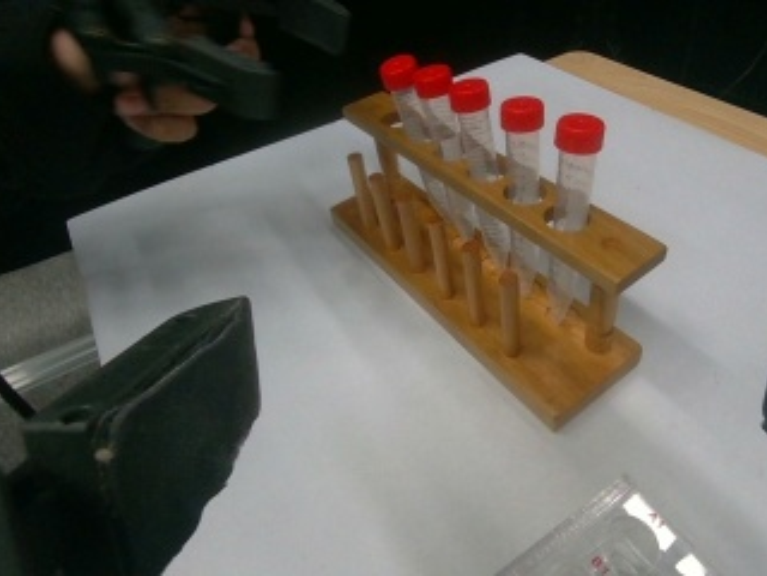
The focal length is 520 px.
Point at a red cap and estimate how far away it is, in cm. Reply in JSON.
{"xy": [578, 126], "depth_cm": 22.2}
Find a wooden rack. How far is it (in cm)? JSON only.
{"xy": [557, 363], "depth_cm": 27.9}
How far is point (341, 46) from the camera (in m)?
0.298
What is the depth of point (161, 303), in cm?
35.9
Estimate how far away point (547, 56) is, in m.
1.548
